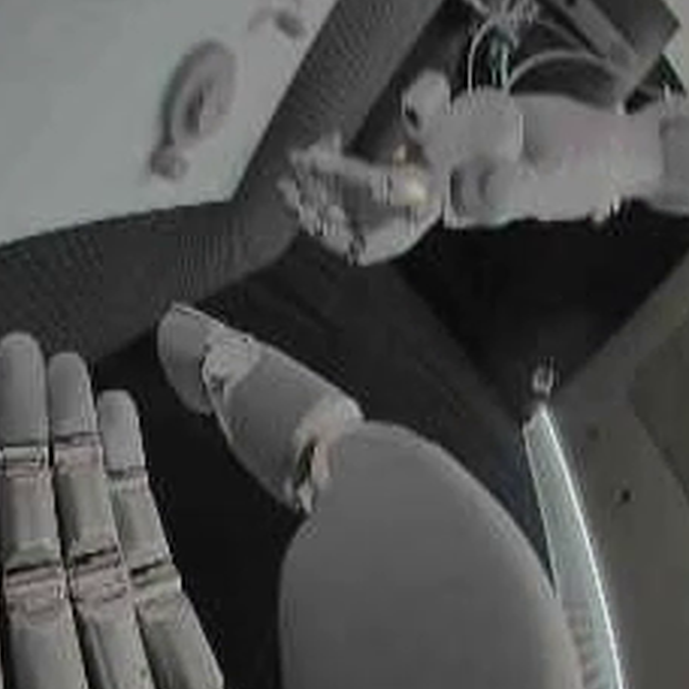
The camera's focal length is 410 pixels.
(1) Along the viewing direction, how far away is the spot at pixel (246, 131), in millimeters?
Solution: 355
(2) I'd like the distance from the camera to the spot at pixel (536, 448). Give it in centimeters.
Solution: 295.7
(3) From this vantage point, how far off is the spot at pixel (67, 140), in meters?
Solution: 0.166
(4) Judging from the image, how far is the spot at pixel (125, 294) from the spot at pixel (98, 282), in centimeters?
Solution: 5.2
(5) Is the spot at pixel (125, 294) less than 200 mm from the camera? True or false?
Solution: false
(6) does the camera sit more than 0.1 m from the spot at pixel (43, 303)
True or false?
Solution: true
